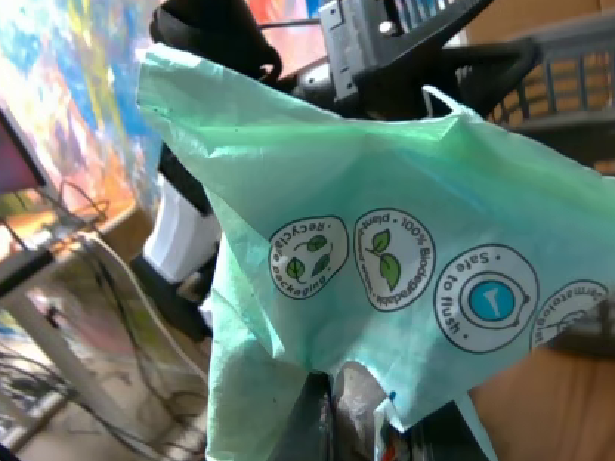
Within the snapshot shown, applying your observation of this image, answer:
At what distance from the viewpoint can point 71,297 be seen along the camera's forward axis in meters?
1.748

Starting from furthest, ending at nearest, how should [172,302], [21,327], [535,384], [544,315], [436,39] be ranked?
[21,327] → [172,302] → [535,384] → [436,39] → [544,315]

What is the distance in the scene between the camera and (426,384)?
0.227 feet

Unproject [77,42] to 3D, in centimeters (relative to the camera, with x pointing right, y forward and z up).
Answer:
(-60.4, 134.3, 50.1)

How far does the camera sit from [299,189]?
8.0 cm

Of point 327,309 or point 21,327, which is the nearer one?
point 327,309

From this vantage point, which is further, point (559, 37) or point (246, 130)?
point (559, 37)

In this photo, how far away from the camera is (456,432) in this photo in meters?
0.064

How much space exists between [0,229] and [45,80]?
56.0 centimetres

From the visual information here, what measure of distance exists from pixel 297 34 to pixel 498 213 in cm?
93.2

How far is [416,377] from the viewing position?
7.0cm

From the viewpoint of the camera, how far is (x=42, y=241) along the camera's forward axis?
1.448 m

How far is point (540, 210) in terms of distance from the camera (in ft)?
0.220

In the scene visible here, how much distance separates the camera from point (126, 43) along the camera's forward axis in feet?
4.095

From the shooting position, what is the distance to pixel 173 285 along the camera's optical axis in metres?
0.556

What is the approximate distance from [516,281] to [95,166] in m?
1.723

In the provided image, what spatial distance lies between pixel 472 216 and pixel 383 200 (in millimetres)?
14

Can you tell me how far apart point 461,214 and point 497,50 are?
274 millimetres

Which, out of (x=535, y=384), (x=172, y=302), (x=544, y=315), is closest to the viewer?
(x=544, y=315)

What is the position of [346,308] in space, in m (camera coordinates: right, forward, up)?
(0.007, 0.080, -0.013)

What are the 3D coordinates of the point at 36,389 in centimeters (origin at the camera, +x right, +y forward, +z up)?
(-136.1, 257.3, -80.6)

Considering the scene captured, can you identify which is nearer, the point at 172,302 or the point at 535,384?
the point at 535,384

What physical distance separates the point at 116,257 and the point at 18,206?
59.5cm
